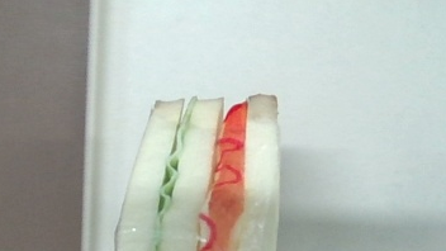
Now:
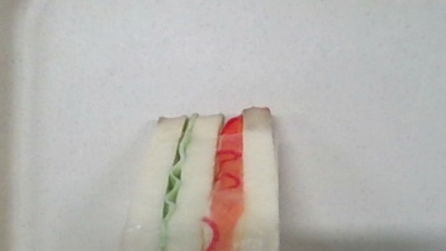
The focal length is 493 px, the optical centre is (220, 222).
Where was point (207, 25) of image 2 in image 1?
out of view
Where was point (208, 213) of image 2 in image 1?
moved
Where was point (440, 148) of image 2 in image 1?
[408, 84]
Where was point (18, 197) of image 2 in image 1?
[108, 112]
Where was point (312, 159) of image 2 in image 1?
[320, 89]
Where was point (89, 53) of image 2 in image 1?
[163, 8]
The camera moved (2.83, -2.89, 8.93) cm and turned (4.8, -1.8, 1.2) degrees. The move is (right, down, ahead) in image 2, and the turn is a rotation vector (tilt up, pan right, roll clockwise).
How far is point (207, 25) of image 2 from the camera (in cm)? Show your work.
In image 1: out of view, so can't triangulate
Depth ≈ 19.9 cm
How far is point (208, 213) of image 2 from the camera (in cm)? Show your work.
In image 1: it moved, so can't triangulate
Depth ≈ 14.5 cm
